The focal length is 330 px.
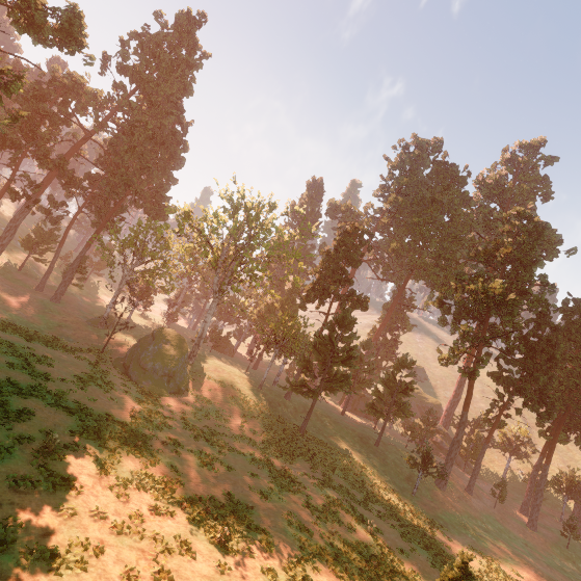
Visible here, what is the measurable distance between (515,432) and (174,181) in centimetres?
6649

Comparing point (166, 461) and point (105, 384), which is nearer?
point (166, 461)

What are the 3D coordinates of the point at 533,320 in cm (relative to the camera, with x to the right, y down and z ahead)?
(3110, 370, 4201)

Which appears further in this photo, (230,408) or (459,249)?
(459,249)

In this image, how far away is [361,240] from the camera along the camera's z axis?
41.8 m

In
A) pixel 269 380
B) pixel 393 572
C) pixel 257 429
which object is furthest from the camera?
pixel 269 380

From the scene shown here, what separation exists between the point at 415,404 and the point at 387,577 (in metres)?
50.7

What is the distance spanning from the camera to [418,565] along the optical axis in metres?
22.1

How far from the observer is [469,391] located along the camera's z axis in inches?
1546

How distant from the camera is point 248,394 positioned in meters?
38.3

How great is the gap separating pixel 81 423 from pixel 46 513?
743 centimetres

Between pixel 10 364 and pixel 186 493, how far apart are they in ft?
45.9

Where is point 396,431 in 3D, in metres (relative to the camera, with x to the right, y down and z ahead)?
(18.07, 23.71, 57.27)

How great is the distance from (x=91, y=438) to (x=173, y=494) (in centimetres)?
528

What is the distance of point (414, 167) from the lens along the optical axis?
210ft

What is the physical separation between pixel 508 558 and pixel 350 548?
19290 millimetres

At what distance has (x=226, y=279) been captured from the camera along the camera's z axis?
37174 mm

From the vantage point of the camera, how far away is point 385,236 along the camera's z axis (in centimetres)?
6154

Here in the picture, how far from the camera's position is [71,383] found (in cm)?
2365

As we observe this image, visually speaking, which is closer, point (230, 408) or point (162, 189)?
point (230, 408)

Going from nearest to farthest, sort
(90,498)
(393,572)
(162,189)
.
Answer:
(90,498)
(393,572)
(162,189)

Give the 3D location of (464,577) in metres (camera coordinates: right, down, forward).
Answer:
(8.67, 14.19, 17.12)

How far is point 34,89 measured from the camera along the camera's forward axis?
37.7 m
